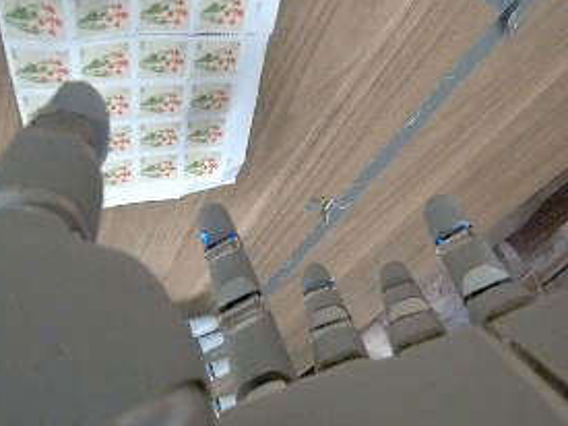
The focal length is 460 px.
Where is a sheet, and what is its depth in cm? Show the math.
Position in the image: (139, 61)
Opposite edges: (10, 70), (258, 79)
Apparent size = sqrt((258 - 10)**2 + (79 - 70)**2) = 248 px
Actual size ~ 10.7 cm
Distance from the camera = focal length * actual size / apparent size = 460 * 10.7 / 248 = 19.8 cm
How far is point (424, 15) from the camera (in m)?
0.235
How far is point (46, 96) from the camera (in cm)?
19.3
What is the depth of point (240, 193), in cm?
30.0
